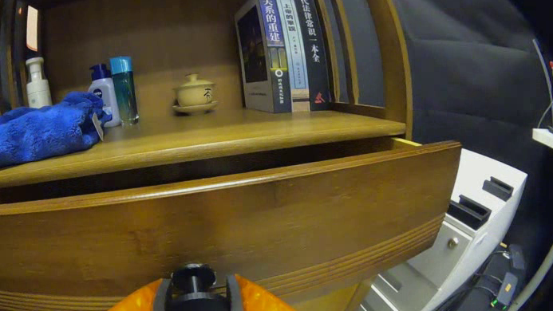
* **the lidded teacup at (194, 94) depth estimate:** 46.5 cm
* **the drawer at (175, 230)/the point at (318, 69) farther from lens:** The point at (318, 69)
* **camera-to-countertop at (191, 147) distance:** 21.6 cm
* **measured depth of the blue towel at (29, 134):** 17.9 cm
